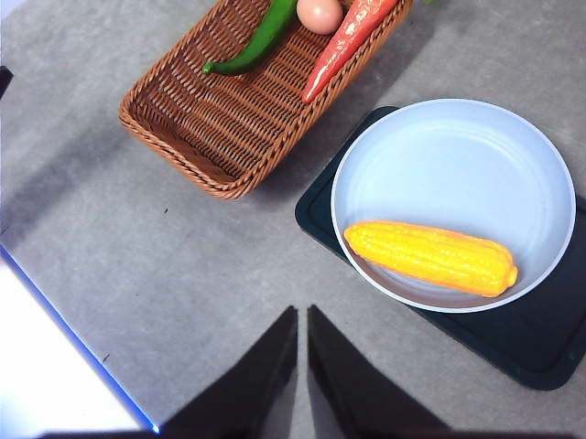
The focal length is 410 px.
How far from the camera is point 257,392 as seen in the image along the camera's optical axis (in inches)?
2.94

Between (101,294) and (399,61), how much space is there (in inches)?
16.00

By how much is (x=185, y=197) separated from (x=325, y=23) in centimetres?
24.3

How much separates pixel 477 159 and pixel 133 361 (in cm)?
37.8

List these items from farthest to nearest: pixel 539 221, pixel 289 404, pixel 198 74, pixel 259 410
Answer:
pixel 198 74
pixel 539 221
pixel 289 404
pixel 259 410

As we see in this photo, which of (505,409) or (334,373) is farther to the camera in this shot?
(505,409)

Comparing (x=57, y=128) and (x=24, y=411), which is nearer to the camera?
(x=24, y=411)

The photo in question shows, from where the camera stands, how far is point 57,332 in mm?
426

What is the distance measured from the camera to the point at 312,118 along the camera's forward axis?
388mm

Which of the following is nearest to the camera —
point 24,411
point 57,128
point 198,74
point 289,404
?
point 289,404

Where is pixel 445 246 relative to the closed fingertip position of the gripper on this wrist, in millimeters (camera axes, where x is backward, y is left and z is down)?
(-203, -113, -7)

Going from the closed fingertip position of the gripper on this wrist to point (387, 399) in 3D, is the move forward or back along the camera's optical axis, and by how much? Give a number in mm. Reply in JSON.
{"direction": "back", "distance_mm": 51}

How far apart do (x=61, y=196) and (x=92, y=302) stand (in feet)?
0.485

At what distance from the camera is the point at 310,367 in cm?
10.4

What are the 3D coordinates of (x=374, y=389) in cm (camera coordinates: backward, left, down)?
(-7.6, -1.3, 3.1)

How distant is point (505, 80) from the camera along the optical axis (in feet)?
1.378

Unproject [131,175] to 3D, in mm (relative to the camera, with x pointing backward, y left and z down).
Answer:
(-483, 197, -50)

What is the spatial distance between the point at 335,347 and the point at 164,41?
1.865 ft

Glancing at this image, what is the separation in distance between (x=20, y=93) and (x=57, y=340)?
37.3cm

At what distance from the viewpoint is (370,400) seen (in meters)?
0.072

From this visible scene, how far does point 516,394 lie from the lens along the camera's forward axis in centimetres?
31.6

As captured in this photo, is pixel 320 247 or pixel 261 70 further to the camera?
pixel 261 70

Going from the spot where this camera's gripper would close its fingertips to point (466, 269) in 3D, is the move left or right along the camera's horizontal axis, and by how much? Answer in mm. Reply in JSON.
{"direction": "right", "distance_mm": 126}

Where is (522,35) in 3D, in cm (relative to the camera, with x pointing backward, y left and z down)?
(-43.5, -23.3, -19.3)

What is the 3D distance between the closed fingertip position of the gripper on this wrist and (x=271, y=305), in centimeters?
26.9

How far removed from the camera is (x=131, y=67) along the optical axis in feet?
1.816

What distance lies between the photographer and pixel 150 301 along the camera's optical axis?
416 mm
